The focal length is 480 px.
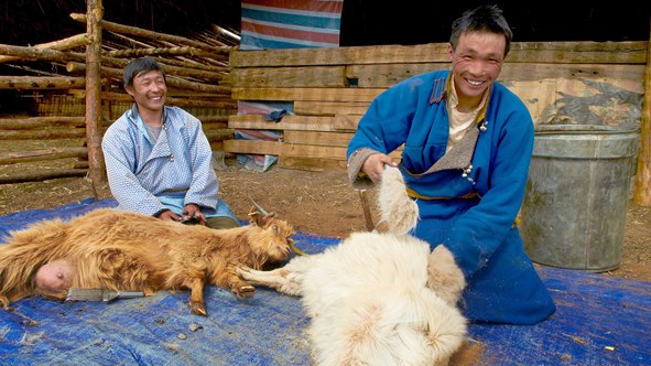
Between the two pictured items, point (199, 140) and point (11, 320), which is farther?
point (199, 140)

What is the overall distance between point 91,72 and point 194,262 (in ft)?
16.5

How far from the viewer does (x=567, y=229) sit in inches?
145

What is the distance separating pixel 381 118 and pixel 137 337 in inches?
60.0

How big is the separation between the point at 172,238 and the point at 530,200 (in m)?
2.75

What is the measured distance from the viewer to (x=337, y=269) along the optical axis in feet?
7.04

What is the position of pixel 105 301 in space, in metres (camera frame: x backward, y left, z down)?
(-2.39, 1.09, 0.58)

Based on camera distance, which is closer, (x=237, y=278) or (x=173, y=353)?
(x=173, y=353)

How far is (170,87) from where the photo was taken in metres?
8.21

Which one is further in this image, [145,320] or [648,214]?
[648,214]

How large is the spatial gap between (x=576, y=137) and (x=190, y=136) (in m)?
2.89

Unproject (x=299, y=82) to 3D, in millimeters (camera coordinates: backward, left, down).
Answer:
(-7938, 434, -1656)

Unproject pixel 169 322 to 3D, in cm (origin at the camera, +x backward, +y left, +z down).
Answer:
(-220, 71, 63)

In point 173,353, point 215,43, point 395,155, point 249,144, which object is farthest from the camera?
point 215,43

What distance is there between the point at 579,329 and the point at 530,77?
189 inches

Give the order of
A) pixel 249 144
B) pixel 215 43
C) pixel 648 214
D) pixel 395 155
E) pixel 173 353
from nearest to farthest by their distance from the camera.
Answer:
1. pixel 173 353
2. pixel 648 214
3. pixel 395 155
4. pixel 249 144
5. pixel 215 43

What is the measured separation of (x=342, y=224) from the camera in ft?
17.3

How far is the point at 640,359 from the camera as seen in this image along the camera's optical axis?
2001mm

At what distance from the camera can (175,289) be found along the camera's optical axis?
2526 mm

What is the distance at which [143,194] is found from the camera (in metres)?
3.28

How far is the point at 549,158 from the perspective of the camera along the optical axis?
3649mm

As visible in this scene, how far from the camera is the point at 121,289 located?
2.48 m

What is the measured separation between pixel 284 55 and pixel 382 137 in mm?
5908
